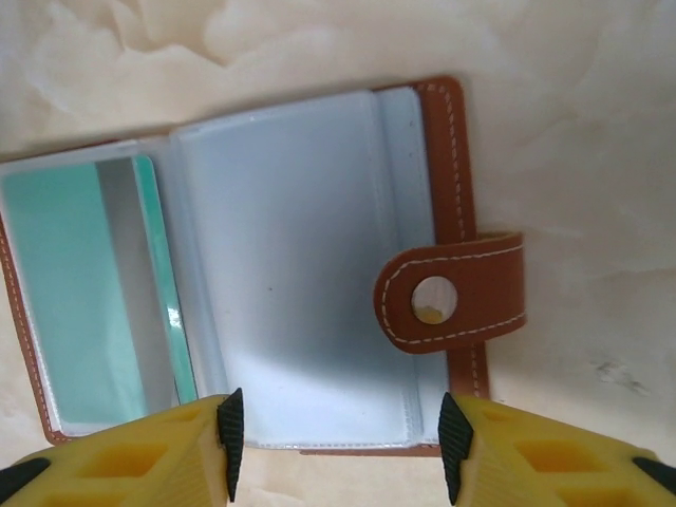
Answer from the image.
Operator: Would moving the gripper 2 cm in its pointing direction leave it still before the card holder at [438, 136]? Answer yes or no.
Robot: yes
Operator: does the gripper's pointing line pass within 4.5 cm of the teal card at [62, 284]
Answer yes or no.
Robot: no
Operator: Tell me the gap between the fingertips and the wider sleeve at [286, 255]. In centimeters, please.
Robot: 4.4 cm
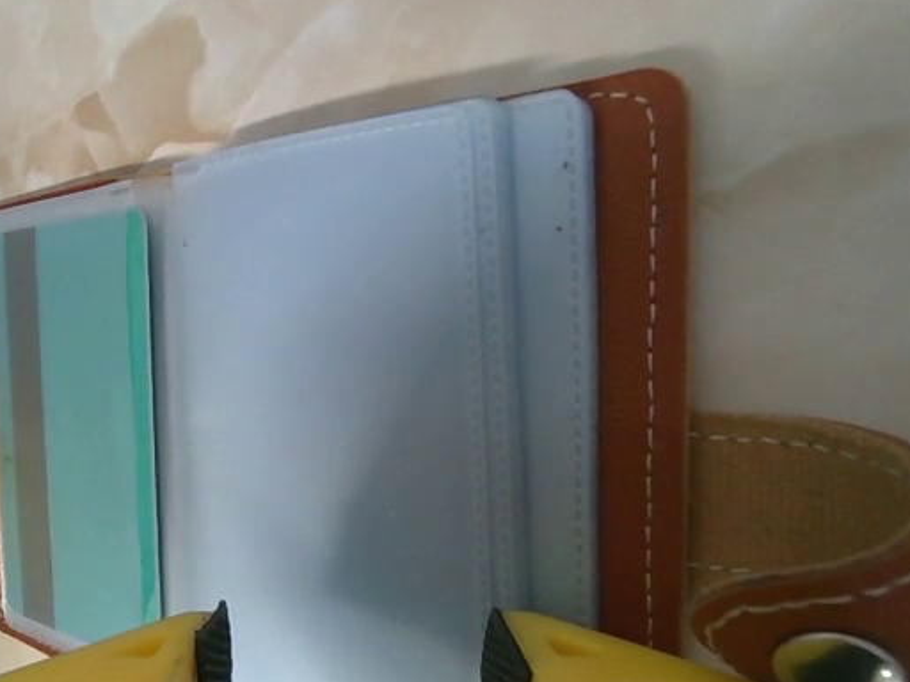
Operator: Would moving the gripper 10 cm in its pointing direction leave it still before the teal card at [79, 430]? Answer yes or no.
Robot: no
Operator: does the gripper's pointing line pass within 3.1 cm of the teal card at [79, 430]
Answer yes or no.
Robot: no
